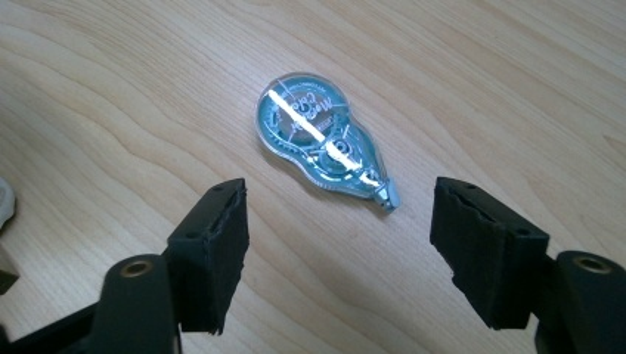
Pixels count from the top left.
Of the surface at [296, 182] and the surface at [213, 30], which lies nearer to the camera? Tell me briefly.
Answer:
The surface at [296, 182].
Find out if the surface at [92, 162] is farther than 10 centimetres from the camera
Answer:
Yes
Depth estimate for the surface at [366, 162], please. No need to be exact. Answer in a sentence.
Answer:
Its depth is about 16 centimetres.
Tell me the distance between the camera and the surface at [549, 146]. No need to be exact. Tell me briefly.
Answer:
About 19 centimetres.
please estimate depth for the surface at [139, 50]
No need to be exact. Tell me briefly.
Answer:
Estimated at 19 centimetres.
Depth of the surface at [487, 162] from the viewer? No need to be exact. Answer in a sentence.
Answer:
The surface at [487, 162] sits about 18 centimetres away.
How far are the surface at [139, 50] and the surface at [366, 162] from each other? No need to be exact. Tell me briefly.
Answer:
Looks like 15 centimetres.
